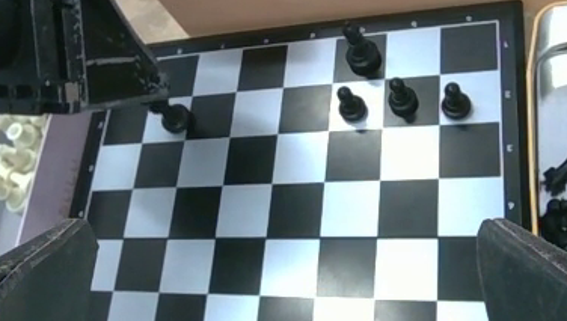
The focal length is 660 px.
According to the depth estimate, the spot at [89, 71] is 33.0 centimeters from the camera.
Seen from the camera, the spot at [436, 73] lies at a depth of 37.0 centimeters.
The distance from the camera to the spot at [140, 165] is 41.8 centimeters.
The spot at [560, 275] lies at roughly 10.5 centimeters from the camera.
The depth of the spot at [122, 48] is 35.0 centimeters.
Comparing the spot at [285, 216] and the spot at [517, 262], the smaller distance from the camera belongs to the spot at [517, 262].
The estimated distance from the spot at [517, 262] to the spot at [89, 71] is 25.9 centimeters.
